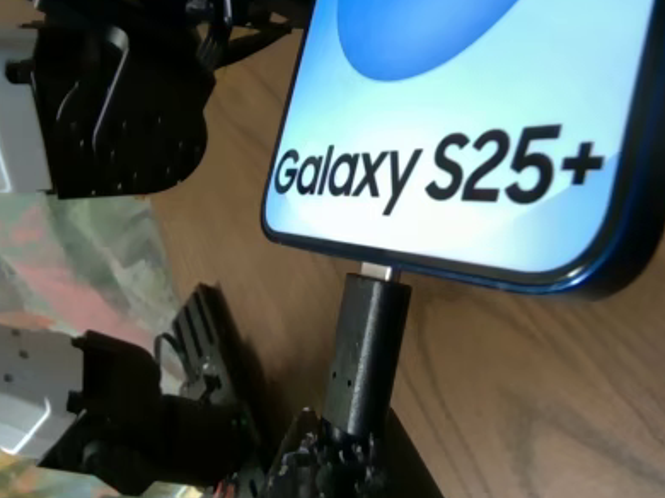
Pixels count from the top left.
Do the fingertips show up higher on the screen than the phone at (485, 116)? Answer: No
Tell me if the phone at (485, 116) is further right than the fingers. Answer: Yes
